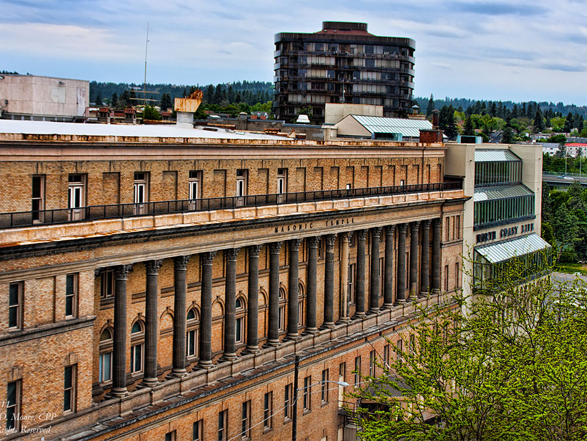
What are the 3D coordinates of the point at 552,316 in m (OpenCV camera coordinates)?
(18.60, 6.89, 64.42)

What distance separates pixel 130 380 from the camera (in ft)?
189

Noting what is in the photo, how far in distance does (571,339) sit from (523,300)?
1038cm

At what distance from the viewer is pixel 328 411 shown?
248 ft

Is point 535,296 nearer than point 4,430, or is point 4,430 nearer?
point 4,430

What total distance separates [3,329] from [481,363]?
28341mm

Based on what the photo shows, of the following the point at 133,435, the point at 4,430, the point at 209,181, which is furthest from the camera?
the point at 209,181

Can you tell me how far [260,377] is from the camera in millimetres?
66924

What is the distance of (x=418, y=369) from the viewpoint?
55578 millimetres

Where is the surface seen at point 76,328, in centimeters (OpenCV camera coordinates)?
(-1214, 602, 4999)

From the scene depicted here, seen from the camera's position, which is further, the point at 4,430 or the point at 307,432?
the point at 307,432

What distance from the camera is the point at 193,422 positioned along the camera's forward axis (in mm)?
59962

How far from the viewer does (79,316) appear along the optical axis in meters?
50.2

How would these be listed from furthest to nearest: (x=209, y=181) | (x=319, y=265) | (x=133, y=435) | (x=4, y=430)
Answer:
(x=319, y=265)
(x=209, y=181)
(x=133, y=435)
(x=4, y=430)

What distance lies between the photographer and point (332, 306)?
79.3 meters

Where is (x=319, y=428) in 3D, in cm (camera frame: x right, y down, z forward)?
(214, 1718, 7420)

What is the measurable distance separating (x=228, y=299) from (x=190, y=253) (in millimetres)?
6763

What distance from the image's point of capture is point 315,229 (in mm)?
74762

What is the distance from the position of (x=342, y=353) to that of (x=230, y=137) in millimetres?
21726

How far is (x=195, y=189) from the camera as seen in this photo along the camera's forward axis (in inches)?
2495

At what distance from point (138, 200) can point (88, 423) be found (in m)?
14.7

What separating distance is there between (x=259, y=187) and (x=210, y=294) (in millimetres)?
11043

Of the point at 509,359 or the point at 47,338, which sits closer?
the point at 47,338
